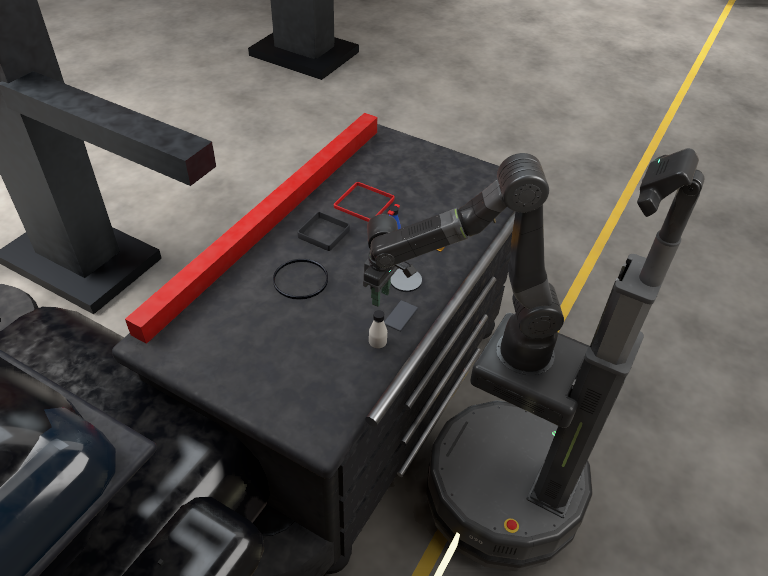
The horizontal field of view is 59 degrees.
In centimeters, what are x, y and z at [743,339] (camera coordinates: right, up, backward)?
(164.1, -23.5, -311.9)

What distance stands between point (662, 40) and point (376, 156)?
12.070 ft

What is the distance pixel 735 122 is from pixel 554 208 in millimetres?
1640

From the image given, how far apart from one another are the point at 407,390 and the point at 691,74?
3.934m

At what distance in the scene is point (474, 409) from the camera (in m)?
2.503

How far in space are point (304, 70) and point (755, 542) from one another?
3.766 metres

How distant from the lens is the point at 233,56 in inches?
190.24

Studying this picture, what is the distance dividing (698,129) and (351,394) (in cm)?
353.1

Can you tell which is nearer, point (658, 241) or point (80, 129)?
point (658, 241)

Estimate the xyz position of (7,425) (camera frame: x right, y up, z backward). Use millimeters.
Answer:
(-773, -282, -1404)

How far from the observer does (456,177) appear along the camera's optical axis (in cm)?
252.4

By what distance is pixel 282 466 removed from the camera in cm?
187.8

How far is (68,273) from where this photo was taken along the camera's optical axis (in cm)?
318.9

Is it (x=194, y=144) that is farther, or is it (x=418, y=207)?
(x=418, y=207)

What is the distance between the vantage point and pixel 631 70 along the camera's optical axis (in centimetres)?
488.0

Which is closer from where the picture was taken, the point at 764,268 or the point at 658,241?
the point at 658,241

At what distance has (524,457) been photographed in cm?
236.9

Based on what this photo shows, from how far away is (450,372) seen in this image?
7.790 feet

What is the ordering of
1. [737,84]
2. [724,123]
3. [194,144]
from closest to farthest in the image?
[194,144], [724,123], [737,84]

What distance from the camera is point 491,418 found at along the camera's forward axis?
247.7cm

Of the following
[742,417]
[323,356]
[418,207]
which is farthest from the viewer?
[742,417]

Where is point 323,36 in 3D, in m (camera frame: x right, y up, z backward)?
(-0.415, 1.727, -4.691)

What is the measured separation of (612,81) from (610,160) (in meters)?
0.984
